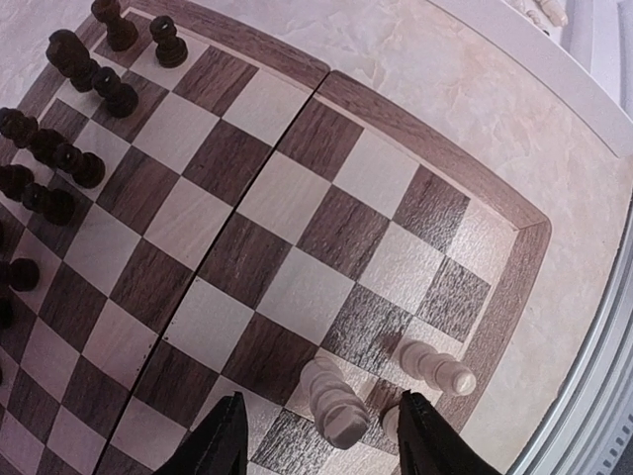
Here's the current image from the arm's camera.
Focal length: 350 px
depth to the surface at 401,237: 148 millimeters
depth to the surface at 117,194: 135 millimeters
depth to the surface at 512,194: 159 millimeters
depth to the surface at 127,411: 124 millimeters
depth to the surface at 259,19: 179 millimeters
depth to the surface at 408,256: 148 millimeters
